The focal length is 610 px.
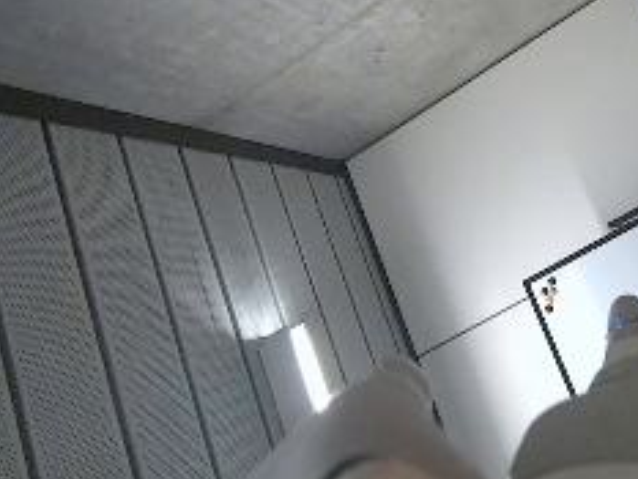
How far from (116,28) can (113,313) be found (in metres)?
0.65

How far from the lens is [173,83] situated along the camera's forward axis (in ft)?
6.66

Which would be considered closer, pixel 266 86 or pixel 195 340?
pixel 195 340

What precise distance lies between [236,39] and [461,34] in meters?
0.80

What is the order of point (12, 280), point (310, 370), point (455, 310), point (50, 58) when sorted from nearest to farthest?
point (12, 280), point (50, 58), point (310, 370), point (455, 310)

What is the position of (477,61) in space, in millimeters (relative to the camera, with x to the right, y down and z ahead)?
(634, -674, 2422)

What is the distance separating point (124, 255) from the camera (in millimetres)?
1888

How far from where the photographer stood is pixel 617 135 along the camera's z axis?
216.8cm

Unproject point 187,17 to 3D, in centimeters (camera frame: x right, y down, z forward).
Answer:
(-31.0, -53.3, 177.1)

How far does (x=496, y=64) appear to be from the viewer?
2.48m

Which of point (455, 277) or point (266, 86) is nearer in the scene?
point (266, 86)

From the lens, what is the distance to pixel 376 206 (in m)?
2.77

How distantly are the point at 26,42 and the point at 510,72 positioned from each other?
1.60 metres

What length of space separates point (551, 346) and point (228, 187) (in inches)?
47.45

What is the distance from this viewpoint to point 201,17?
1781mm

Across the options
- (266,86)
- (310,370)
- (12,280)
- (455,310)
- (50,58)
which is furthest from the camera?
(455,310)

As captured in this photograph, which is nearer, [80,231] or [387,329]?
[80,231]

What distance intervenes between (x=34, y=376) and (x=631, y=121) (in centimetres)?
194.4

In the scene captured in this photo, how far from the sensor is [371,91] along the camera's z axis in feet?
7.87

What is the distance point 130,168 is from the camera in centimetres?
203.1

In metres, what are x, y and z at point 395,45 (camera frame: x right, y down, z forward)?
(0.265, -0.627, 2.149)

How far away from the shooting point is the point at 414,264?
2.65 metres

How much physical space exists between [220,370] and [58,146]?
0.68 metres
